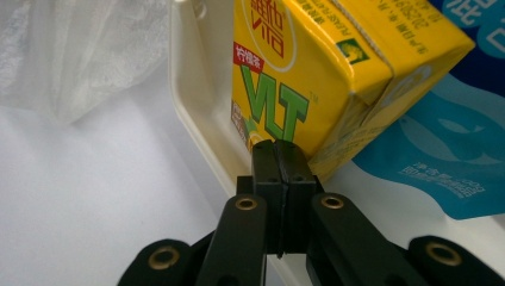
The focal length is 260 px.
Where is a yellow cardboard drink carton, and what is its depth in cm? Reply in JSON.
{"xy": [338, 61], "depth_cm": 6.3}
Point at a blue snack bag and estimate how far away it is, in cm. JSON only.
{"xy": [437, 153], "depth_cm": 11.9}
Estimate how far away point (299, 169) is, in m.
0.077
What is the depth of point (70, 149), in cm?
15.8
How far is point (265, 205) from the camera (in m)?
0.069
